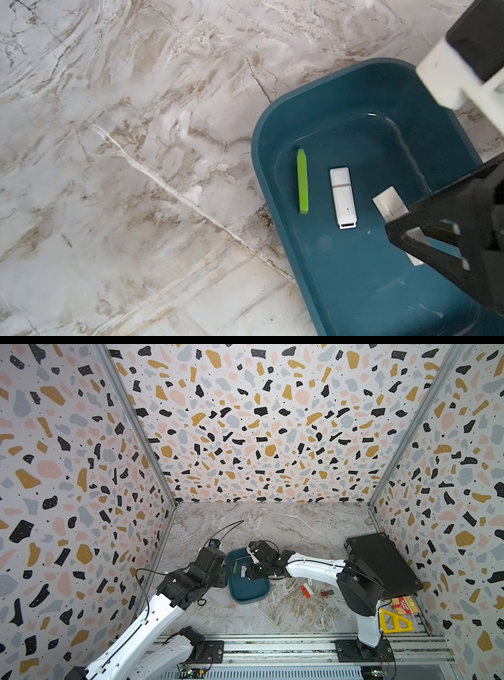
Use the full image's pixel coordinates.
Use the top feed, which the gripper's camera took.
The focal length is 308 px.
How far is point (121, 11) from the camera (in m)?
0.353
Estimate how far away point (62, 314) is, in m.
0.284
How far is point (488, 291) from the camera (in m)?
0.155
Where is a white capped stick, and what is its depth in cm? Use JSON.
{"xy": [343, 197], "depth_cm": 29.1}
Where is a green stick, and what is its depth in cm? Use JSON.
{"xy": [302, 181], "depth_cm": 28.8}
